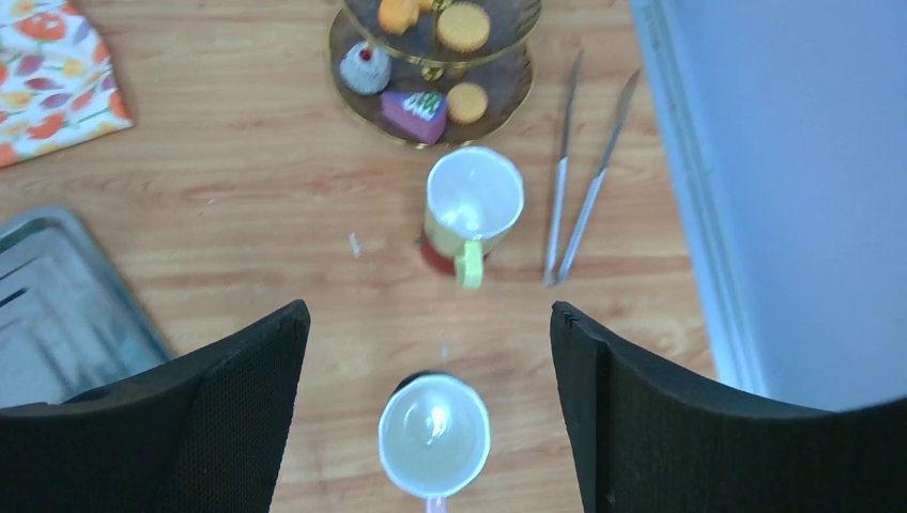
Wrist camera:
- Tell the distance of the fingers tips to the purple cake seen at <414, 111>. I need it in centimeters.
- 38.0 centimetres.
- The mug seen at <474, 189> is on the left or the right of the end effector?
- Right.
- Robot, how far are your fingertips from the orange cookie seen at <464, 21>? I need it in centimeters.
- 36.4 centimetres.
- How far ahead of your fingertips is the mug seen at <474, 189>, counting only the way the gripper faces? I need it in centimeters.
- 22.6 centimetres.
